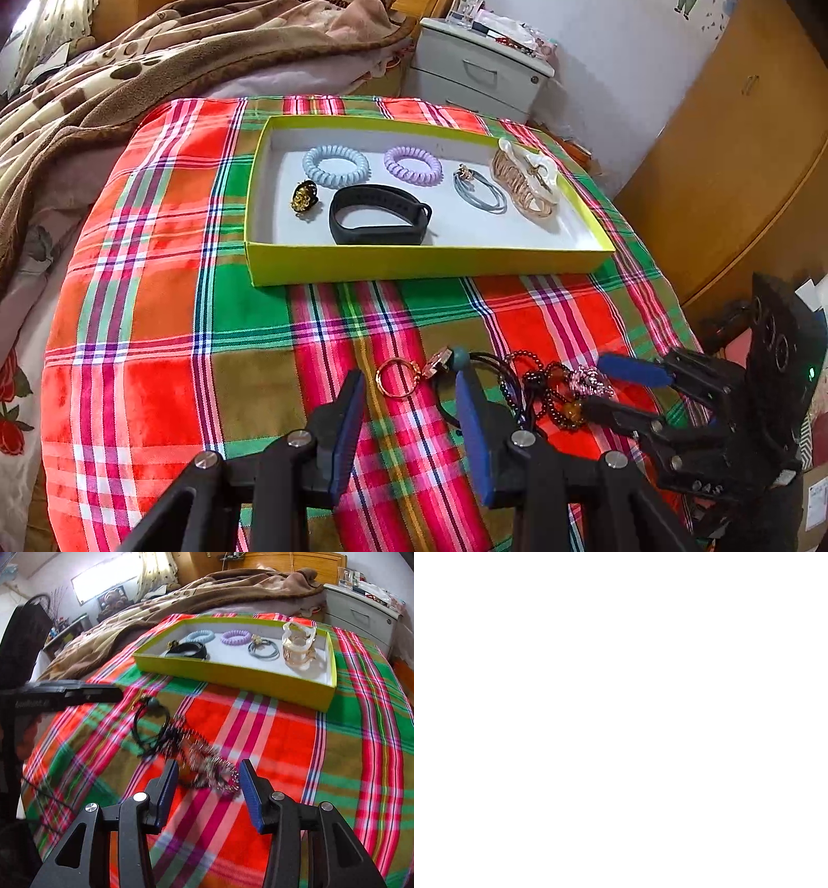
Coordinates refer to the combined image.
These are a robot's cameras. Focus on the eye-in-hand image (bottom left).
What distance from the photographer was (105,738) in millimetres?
178

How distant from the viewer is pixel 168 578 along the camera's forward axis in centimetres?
182.2

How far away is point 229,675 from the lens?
0.560 feet

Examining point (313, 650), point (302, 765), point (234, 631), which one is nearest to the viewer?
point (302, 765)

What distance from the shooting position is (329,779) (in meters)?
0.10

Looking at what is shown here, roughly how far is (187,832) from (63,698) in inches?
5.41

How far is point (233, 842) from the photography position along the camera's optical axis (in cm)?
9.2

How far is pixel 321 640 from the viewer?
19.7 cm

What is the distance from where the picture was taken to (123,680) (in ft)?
0.82

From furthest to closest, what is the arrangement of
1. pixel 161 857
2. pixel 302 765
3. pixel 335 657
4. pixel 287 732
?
pixel 335 657
pixel 287 732
pixel 302 765
pixel 161 857

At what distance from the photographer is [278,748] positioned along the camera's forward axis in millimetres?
130

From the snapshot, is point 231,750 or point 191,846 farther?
point 231,750

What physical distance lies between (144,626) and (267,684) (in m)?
0.52

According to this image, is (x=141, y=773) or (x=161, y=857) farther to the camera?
(x=141, y=773)

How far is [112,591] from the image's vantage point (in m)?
1.55

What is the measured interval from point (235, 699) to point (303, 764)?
93 mm

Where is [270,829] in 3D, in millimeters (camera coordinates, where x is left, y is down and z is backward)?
(-29, 50, -62)

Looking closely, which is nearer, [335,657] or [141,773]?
[141,773]

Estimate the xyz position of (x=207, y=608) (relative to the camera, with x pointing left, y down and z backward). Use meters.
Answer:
(-0.004, -0.398, -0.515)

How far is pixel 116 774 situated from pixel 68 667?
80.4 cm

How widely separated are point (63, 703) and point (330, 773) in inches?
8.60

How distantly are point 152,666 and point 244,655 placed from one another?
13.3cm

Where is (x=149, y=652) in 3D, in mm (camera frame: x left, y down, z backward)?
(99, -116, -266)
